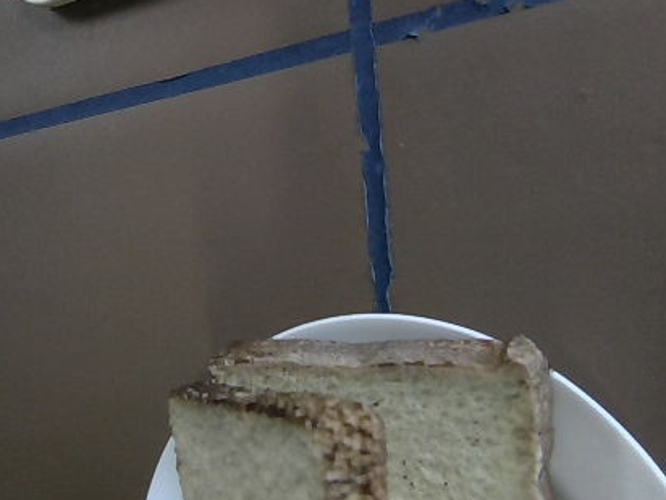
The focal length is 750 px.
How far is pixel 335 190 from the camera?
30.4 cm

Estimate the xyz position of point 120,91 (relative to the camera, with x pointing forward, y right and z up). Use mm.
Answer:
(355, -104, 77)

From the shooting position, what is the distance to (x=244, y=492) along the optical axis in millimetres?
172

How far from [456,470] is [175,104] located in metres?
0.205

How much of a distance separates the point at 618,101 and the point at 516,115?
0.111 feet

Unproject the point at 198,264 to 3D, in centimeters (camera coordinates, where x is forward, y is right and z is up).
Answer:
(32.8, -6.0, -0.6)

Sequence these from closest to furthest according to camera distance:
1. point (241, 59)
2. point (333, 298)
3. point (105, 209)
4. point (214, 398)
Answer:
point (214, 398), point (333, 298), point (241, 59), point (105, 209)

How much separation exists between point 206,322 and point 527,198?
143 mm

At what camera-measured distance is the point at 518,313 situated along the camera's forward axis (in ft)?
0.889

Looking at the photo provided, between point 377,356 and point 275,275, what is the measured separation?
0.086 metres

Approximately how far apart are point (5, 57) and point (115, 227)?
0.422 feet

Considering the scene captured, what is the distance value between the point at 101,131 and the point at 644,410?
0.262 meters

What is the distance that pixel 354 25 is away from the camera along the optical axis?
1.004ft

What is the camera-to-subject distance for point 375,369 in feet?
0.770

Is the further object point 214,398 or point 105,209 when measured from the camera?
point 105,209

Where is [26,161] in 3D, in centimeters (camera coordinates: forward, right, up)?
(37.8, -16.0, 4.6)

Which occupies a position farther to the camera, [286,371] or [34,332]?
[34,332]

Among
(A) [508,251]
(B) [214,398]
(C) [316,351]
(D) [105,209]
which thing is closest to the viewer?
(B) [214,398]

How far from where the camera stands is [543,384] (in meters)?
0.224

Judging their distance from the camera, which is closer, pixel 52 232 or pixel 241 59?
pixel 241 59

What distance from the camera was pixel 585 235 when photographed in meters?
0.264

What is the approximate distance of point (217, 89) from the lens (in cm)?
33.2

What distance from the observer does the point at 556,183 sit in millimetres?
269
